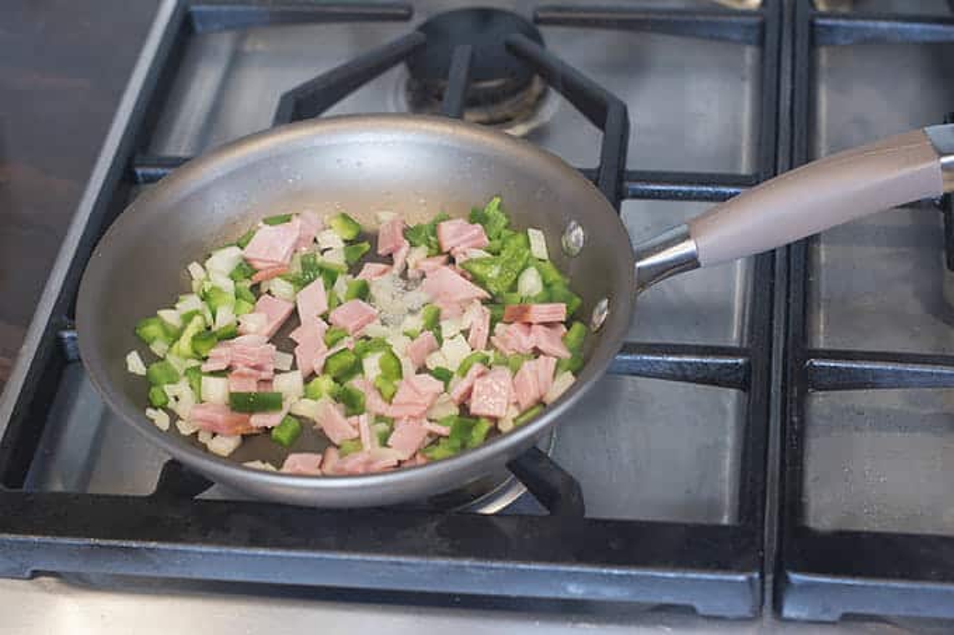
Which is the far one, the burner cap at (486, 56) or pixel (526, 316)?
burner cap at (486, 56)
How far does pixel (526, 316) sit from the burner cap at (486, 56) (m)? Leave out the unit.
0.210
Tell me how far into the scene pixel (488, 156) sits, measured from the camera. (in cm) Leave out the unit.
93.7
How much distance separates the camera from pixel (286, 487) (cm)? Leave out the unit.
77.3
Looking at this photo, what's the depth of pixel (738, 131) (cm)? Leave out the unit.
103.6
